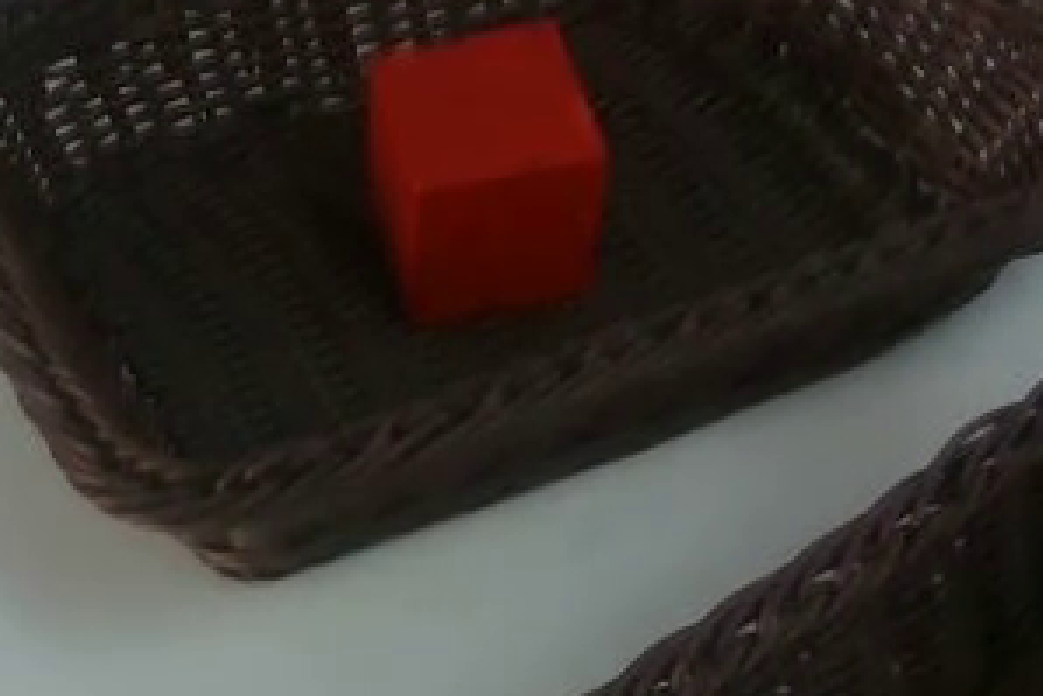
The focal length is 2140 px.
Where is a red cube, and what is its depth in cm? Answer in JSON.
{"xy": [491, 162], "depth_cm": 52.6}
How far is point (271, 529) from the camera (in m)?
0.508
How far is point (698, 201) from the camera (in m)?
0.589
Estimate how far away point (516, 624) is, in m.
0.534
